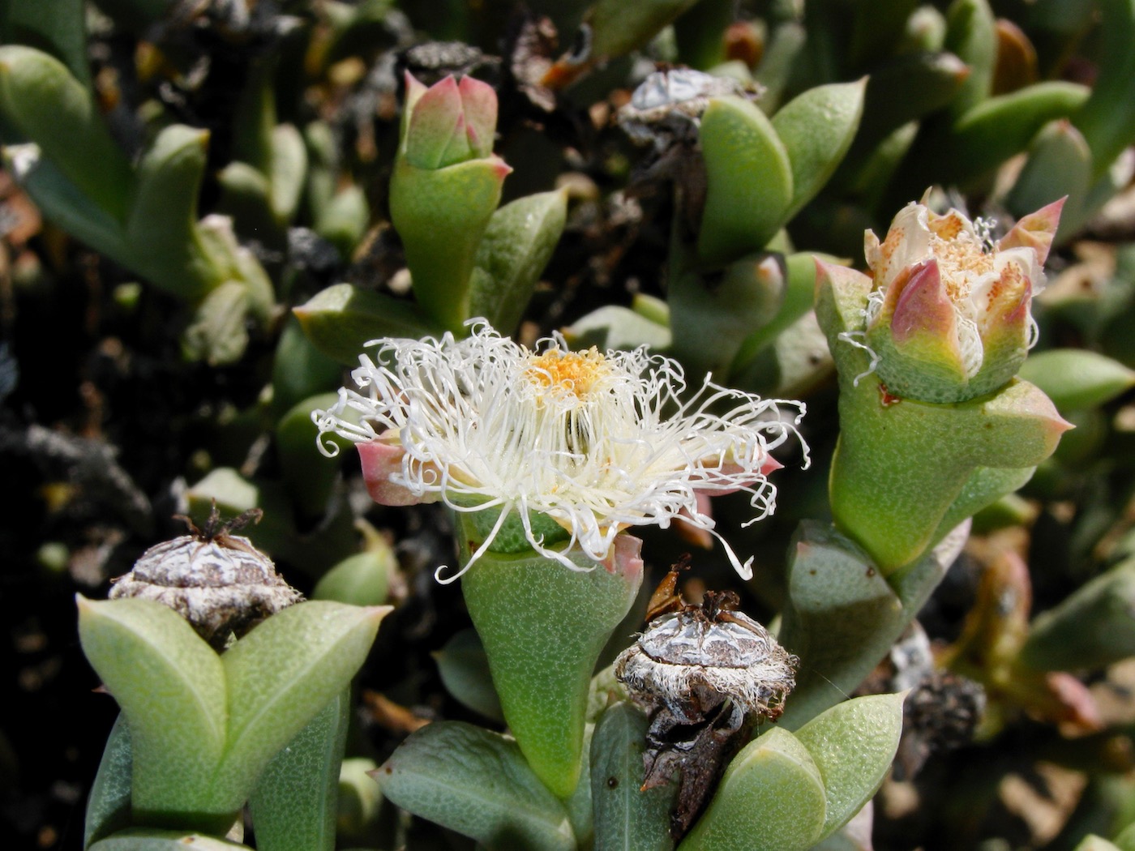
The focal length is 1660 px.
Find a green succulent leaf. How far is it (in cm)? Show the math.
Pixel: (545, 646)
Edge pixels: (533, 553), (556, 793)
Apparent size = √((556 - 533)² + (793 - 553)²) = 241 px
Actual size ≈ 1.7 cm
Distance from the camera = focal length × actual size / apparent size = 1660 × 1.7 / 241 = 11.7 cm
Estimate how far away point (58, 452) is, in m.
0.159
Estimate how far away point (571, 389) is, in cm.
12.0
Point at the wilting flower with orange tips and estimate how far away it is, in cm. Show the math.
Pixel: (552, 439)
Edge pixels: (314, 416), (777, 463)
Apparent size = √((777 - 314)² + (463 - 416)²) = 465 px
Actual size ≈ 3.3 cm
Distance from the camera = focal length × actual size / apparent size = 1660 × 3.3 / 465 = 11.8 cm
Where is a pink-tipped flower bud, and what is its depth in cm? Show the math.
Pixel: (953, 302)
Edge pixels: (894, 395), (1055, 202)
Apparent size = √((1055 - 894)² + (395 - 202)²) = 251 px
Actual size ≈ 1.8 cm
Distance from the camera = focal length × actual size / apparent size = 1660 × 1.8 / 251 = 11.9 cm
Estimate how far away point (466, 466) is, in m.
0.117
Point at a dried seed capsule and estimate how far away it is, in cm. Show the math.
Pixel: (701, 691)
Edge pixels: (674, 839), (720, 593)
Apparent size = √((720 - 674)² + (839 - 593)²) = 250 px
Actual size ≈ 1.7 cm
Distance from the camera = focal length × actual size / apparent size = 1660 × 1.7 / 250 = 11.3 cm
